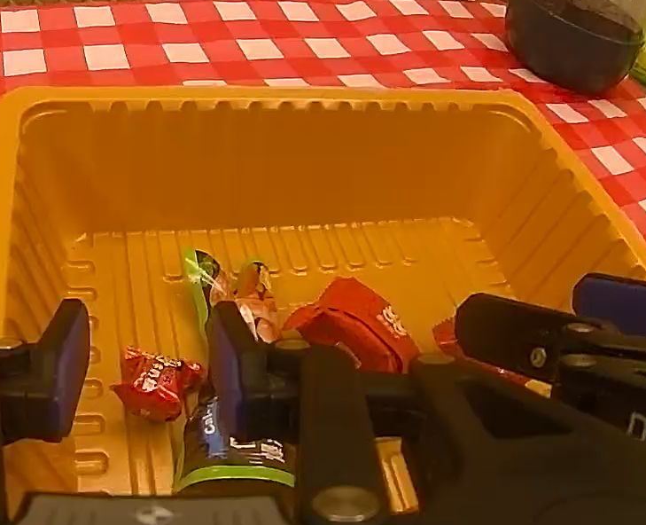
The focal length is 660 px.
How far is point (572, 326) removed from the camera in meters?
0.163

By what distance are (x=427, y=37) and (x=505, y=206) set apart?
23.1 centimetres

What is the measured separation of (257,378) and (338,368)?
0.044 feet

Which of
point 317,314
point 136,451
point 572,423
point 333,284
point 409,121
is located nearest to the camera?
point 572,423

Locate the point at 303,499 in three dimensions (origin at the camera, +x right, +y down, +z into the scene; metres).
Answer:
(-0.001, 0.025, 0.068)

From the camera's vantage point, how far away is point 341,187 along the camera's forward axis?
0.329 m

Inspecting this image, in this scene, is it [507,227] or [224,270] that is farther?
[507,227]

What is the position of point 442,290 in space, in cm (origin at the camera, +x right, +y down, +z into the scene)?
(6.0, 1.5, 32.6)

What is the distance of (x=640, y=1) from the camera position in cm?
45.9

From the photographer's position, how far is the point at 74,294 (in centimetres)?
27.0

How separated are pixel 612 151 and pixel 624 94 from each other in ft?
0.370

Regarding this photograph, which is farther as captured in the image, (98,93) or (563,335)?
(98,93)

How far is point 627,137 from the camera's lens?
482 mm

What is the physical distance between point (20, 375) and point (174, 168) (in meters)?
0.208

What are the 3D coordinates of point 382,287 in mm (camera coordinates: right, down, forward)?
(29, 12, 318)

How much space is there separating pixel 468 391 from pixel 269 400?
0.030 meters

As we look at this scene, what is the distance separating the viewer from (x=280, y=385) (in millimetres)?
104

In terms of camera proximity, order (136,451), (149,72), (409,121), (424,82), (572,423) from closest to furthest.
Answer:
(572,423) < (136,451) < (409,121) < (149,72) < (424,82)

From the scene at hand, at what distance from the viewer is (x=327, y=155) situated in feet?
1.036

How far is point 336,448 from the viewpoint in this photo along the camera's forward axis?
3.08 inches

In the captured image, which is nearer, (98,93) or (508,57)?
(98,93)

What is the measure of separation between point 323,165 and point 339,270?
0.051 m

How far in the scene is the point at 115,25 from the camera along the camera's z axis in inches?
16.88
